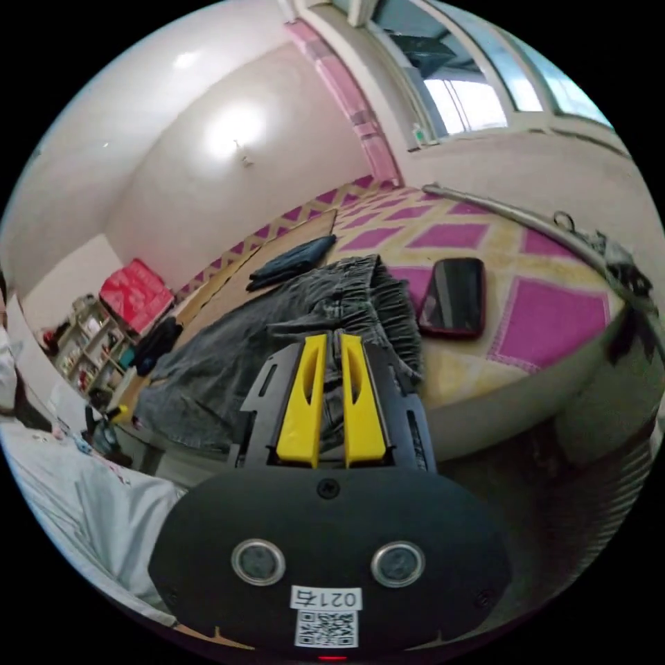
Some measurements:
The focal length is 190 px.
the surface at <359, 326> range from camera - 251 millimetres.
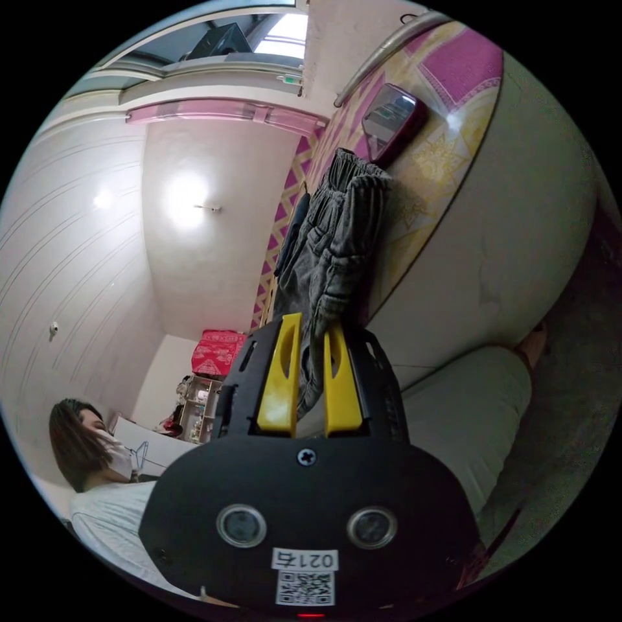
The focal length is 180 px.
the surface at <186, 271> range from camera - 2589 millimetres.
